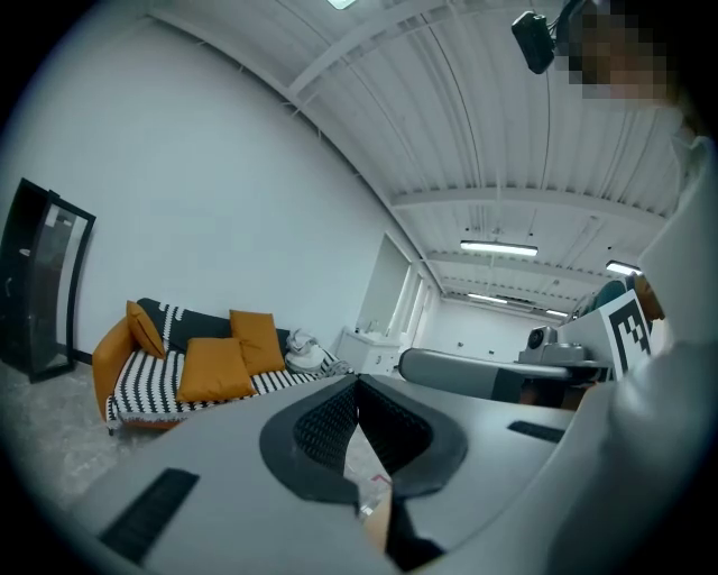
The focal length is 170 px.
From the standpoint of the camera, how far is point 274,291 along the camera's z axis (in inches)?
57.88

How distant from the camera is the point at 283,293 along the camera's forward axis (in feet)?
5.06

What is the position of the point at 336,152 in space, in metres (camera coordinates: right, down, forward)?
(-0.240, -1.601, 1.682)

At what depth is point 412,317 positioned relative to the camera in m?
4.16

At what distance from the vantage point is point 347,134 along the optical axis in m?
1.50

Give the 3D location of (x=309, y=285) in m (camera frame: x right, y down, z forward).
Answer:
(-0.498, -0.022, 1.748)

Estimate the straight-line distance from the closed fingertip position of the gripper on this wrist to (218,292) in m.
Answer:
1.47

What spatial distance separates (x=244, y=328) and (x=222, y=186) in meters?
1.10

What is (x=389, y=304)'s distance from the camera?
3.35 meters

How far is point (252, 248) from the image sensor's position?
126.9 centimetres

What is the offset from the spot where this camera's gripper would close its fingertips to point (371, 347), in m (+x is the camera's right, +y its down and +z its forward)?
(0.178, 0.666, 1.864)

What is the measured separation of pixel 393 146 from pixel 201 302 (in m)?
2.34

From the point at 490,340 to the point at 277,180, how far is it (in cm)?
657.0

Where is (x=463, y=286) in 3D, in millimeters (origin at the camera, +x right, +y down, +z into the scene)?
(3158, -28, 4508)

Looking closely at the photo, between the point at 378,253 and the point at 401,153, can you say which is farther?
the point at 378,253

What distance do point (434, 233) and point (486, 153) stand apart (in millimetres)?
1800

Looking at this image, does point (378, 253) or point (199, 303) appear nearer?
point (199, 303)

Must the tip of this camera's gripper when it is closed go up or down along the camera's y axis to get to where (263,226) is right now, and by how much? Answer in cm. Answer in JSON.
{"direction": "up", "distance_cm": 57.9}

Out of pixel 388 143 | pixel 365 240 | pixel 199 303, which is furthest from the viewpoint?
pixel 365 240

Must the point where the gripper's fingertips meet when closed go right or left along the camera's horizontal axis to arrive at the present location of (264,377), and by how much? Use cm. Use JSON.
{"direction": "left", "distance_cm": 67.2}

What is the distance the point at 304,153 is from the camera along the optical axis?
1418 mm

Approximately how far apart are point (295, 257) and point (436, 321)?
5531mm

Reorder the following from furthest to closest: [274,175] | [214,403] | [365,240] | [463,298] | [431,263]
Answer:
1. [463,298]
2. [431,263]
3. [365,240]
4. [274,175]
5. [214,403]

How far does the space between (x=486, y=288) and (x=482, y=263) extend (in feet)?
5.33

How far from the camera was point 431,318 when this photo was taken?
5352 millimetres

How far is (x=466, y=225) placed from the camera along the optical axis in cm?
234.4

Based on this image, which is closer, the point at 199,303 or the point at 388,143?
the point at 199,303
